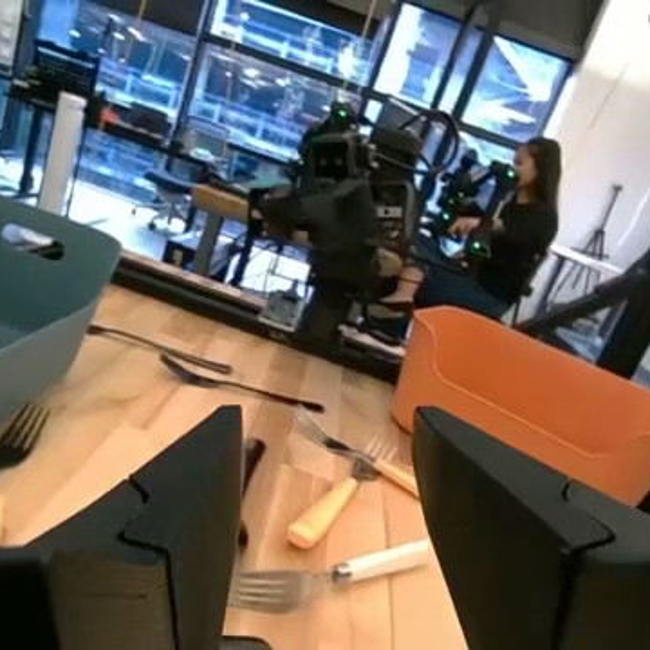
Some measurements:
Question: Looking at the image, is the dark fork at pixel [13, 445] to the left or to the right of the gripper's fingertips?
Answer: left

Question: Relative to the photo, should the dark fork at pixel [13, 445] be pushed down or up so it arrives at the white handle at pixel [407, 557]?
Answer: down

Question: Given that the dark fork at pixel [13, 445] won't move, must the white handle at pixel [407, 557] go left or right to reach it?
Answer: left

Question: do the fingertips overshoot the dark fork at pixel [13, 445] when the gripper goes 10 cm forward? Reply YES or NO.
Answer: NO

